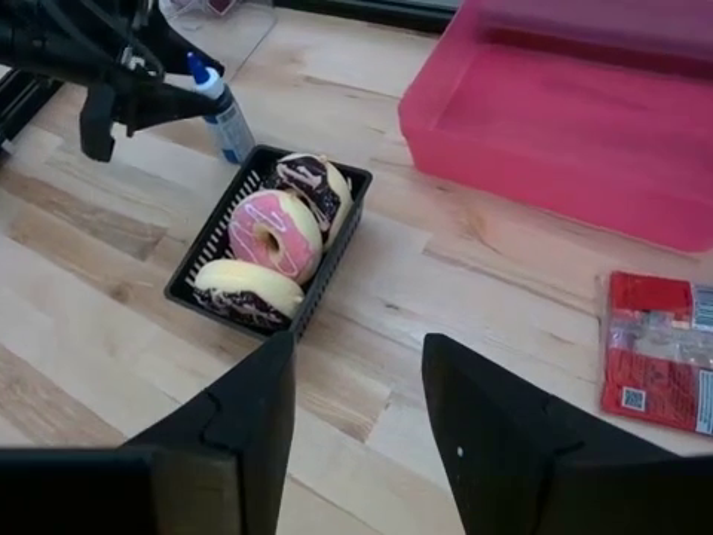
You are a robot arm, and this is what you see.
sensor-to-pixel column 223, row 342 distance (cm)	39.8
pixel column 318, row 168/pixel column 244, row 415 closer to camera	pixel column 244, row 415
camera depth of pixel column 363, row 263 (cm)	41.2
